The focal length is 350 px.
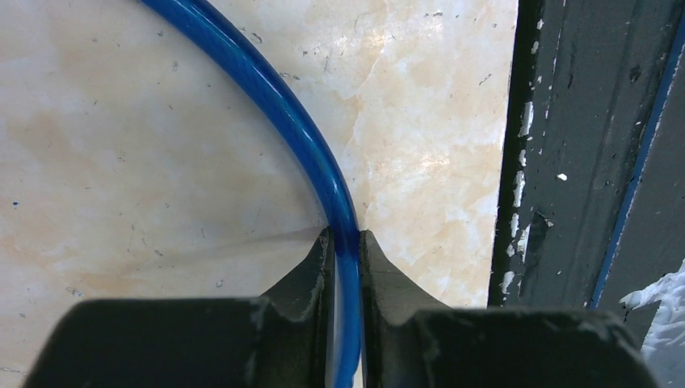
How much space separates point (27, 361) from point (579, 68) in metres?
0.264

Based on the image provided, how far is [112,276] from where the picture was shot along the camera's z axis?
0.462 ft

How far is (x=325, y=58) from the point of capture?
0.390 ft

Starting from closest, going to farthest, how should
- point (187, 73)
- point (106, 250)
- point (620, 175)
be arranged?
point (187, 73), point (106, 250), point (620, 175)

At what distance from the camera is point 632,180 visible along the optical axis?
169 millimetres

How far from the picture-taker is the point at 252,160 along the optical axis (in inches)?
5.13

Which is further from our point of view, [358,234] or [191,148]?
[358,234]

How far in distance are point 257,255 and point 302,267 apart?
54mm

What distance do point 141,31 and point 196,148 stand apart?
39 millimetres

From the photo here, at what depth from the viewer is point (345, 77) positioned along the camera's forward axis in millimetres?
123

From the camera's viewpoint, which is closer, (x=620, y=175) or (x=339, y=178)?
(x=339, y=178)

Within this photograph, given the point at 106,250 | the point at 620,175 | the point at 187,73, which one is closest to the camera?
the point at 187,73

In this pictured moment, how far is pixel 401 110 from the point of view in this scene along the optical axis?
0.133m

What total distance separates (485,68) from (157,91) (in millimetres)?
117

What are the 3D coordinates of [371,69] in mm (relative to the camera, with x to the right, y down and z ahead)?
(8, -44, 124)

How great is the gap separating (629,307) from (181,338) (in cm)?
27.6

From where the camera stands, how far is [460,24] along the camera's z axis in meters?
0.123

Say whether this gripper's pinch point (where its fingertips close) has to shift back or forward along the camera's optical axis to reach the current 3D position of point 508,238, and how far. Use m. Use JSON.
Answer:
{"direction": "forward", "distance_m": 0.028}

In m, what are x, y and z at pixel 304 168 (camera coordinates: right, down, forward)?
(-0.017, -0.010, 0.136)

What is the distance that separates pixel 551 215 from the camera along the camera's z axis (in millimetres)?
174

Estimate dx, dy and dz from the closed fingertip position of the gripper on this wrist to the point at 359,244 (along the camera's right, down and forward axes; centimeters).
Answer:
(0.5, 0.2, 0.0)

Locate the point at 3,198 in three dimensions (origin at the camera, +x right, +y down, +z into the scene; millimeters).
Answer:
(-118, 2, 118)

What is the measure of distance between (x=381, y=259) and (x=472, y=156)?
0.222 ft

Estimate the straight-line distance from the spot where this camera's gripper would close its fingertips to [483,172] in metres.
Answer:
0.067

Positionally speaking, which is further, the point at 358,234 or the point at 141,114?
the point at 358,234

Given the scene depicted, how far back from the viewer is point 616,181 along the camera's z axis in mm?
170

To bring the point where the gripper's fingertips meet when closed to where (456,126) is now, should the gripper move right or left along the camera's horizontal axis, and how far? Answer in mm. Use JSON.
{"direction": "right", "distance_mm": 44}
